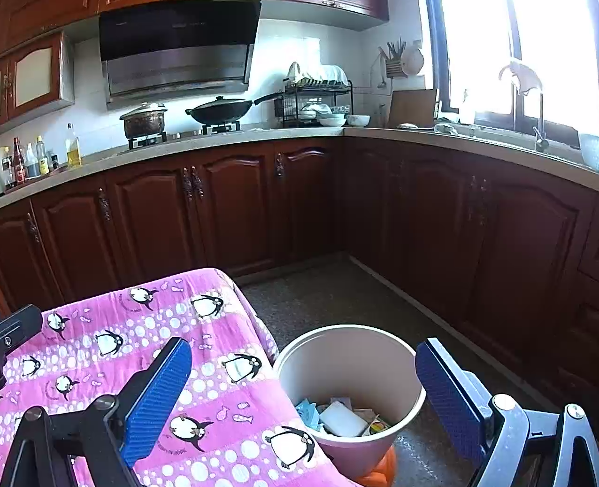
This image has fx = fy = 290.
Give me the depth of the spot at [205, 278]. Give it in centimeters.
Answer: Estimated at 52.2 centimeters.
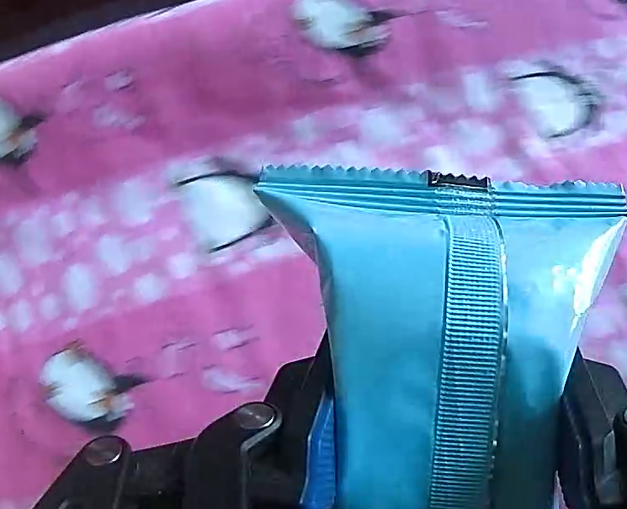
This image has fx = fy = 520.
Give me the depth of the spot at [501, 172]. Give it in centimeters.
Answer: Estimated at 25.7 centimeters.
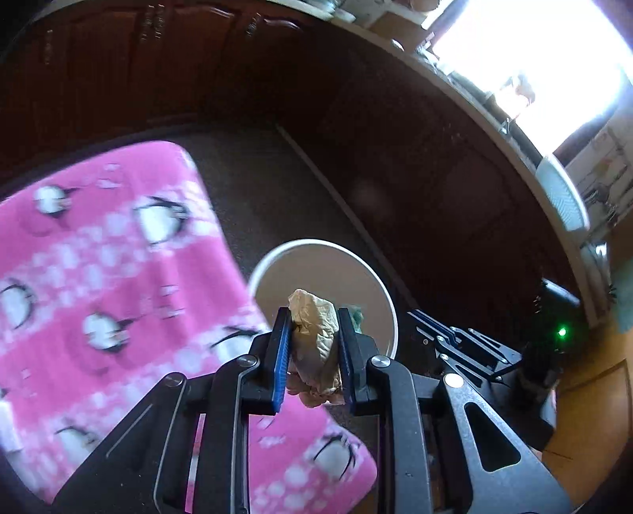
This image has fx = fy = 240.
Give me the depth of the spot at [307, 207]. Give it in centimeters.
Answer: Estimated at 113.3 centimeters.
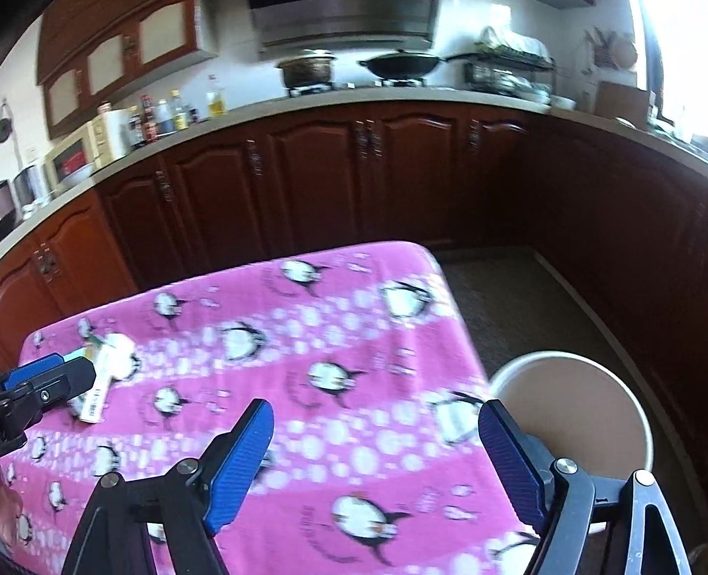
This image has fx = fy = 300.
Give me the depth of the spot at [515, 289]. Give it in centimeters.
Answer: Estimated at 120.7 centimeters.
